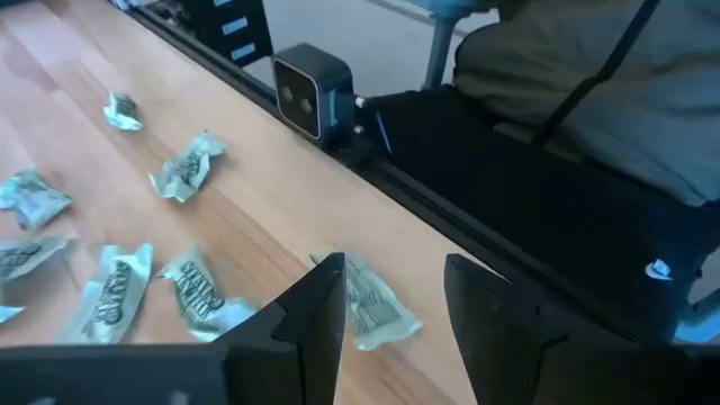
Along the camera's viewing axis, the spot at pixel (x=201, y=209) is 21 centimeters out.
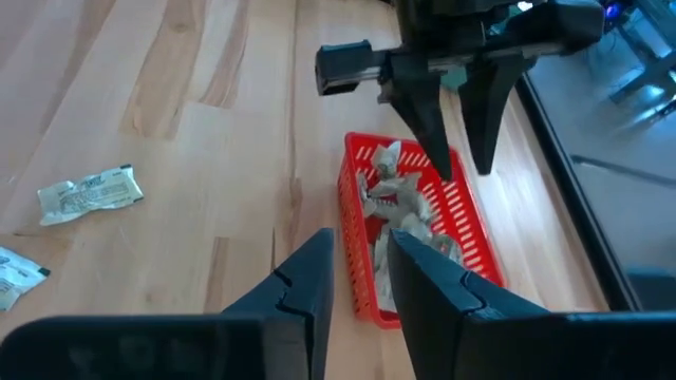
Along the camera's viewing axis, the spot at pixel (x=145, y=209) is 25 centimeters out.
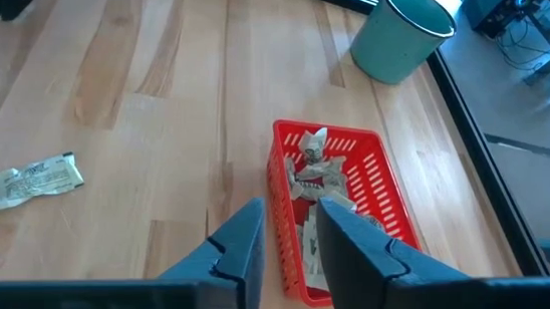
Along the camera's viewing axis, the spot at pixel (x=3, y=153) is 24 centimeters out.
